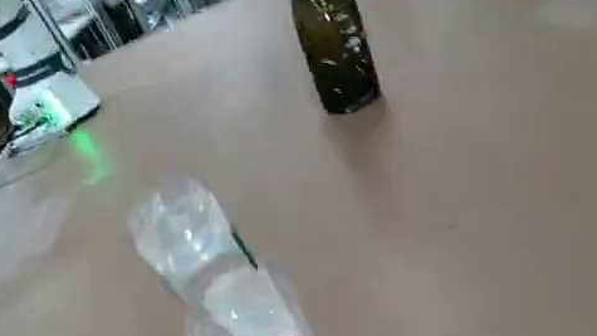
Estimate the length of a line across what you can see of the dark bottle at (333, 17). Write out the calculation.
Physical size ≈ 8.1 cm
Endpoints: (295, 27), (357, 11)
Size in pixels = √((357 − 295)² + (27 − 11)²) = 64 px
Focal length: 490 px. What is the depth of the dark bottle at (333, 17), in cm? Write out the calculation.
Depth = focal length × physical size ÷ size in pixels = 490 × 8.1 ÷ 64 = 62.0 cm
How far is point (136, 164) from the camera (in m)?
0.805
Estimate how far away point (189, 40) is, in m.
1.394
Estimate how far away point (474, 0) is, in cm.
83.2
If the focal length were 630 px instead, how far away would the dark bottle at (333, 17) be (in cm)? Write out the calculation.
Depth = focal length × physical size ÷ size in pixels = 630 × 8.1 ÷ 64 = 79.7 cm
